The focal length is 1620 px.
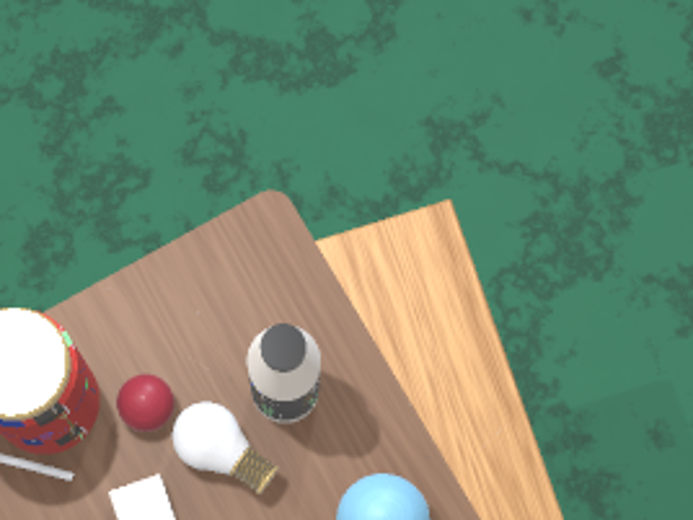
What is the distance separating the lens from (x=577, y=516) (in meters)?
2.064

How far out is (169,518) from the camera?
1.151 m

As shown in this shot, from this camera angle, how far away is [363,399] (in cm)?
120.6

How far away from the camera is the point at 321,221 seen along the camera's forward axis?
215.5cm

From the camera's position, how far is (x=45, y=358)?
1.052m

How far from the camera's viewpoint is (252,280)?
48.32 inches

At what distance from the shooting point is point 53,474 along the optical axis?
1.179 meters

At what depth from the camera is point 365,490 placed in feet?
3.710
